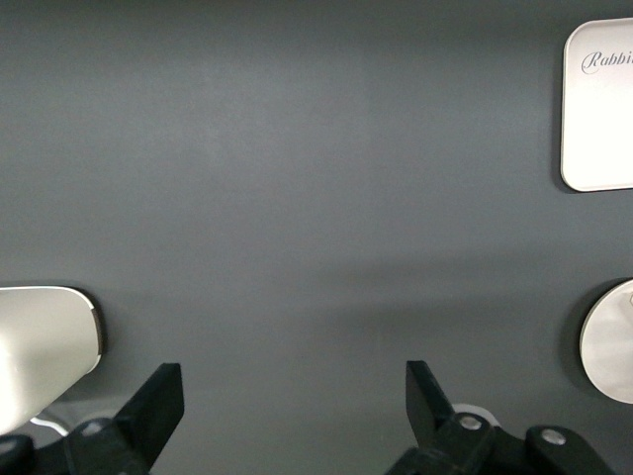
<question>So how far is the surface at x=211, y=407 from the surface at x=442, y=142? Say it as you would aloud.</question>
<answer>Fifty-two centimetres</answer>
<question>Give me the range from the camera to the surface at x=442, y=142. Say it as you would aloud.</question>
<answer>Fifty-two centimetres</answer>
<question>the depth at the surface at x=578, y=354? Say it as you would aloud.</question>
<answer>Fifty-eight centimetres</answer>
